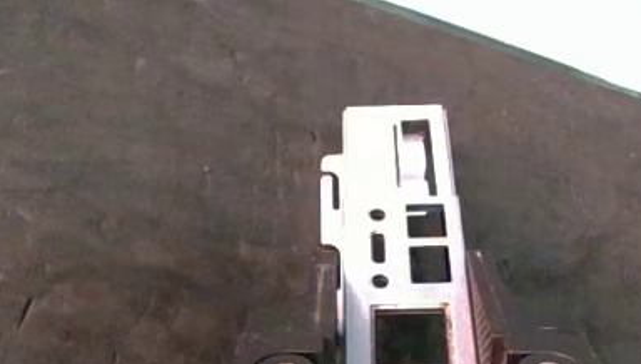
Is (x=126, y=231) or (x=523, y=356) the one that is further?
(x=126, y=231)

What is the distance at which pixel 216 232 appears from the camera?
0.606 feet

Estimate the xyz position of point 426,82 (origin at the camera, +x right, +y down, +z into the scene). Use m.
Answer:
(0.036, -0.033, 0.250)

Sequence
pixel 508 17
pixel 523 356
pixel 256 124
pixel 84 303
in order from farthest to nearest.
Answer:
1. pixel 508 17
2. pixel 256 124
3. pixel 84 303
4. pixel 523 356

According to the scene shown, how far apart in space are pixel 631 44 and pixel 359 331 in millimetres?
505

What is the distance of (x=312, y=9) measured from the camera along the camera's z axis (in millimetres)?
247

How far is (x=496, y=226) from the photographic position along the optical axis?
225mm

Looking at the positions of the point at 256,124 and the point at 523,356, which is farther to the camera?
the point at 256,124

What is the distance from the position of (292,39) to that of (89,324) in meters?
0.12

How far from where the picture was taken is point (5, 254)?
160mm

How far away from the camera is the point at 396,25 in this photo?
260 millimetres

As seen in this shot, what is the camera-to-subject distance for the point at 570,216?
242mm

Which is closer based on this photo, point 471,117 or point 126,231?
point 126,231

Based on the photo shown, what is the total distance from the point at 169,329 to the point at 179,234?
1.01 inches

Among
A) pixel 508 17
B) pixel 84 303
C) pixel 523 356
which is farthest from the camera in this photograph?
pixel 508 17

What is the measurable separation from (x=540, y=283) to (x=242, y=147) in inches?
3.89

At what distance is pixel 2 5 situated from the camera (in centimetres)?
19.7

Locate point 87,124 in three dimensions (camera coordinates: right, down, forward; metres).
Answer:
(-0.058, -0.014, 0.187)

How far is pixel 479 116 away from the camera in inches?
9.92

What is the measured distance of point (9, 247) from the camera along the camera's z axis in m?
0.16

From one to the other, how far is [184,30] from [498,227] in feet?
0.36

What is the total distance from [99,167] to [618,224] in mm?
173

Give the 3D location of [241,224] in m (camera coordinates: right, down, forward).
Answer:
(-0.020, 0.011, 0.189)
